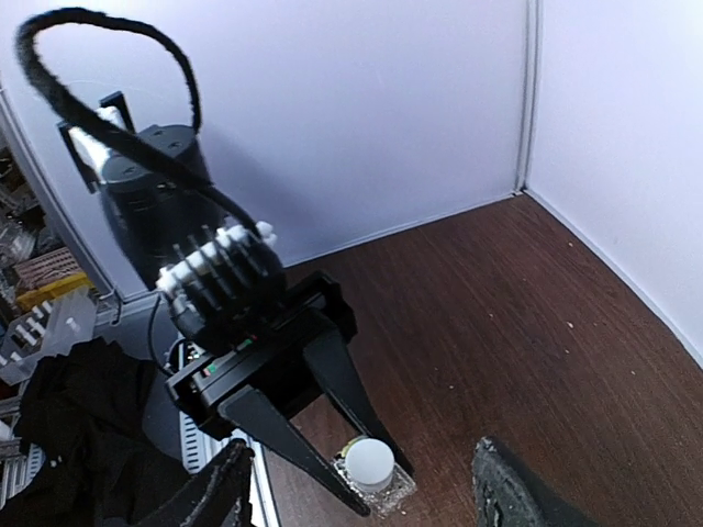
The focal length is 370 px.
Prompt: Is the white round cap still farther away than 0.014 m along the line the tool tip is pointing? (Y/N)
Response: Y.

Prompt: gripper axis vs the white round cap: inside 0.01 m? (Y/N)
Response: N.

